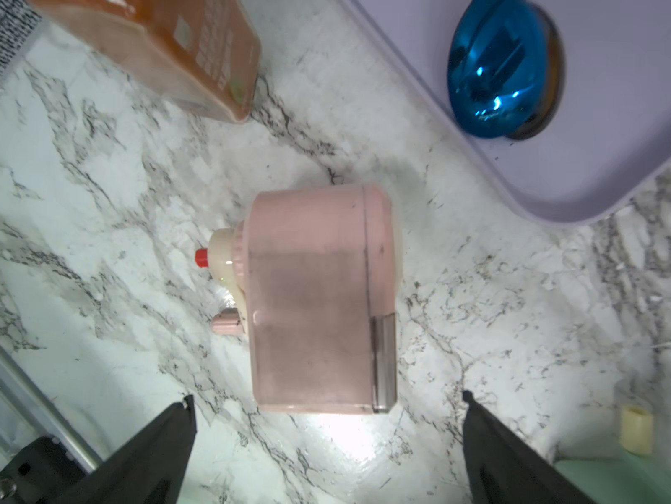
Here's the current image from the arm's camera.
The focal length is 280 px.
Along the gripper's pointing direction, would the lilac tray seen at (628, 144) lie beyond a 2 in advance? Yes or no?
Yes
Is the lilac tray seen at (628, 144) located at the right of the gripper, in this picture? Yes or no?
Yes
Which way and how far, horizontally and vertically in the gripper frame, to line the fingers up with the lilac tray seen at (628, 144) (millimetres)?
Right by 151 mm; up by 72 mm
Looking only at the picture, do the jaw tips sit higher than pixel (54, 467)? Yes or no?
Yes
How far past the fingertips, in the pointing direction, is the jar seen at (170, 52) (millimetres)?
~55 mm
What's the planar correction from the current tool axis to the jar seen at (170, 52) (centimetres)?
Left by 5.2 cm; up by 10.3 cm
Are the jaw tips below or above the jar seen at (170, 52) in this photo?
Below
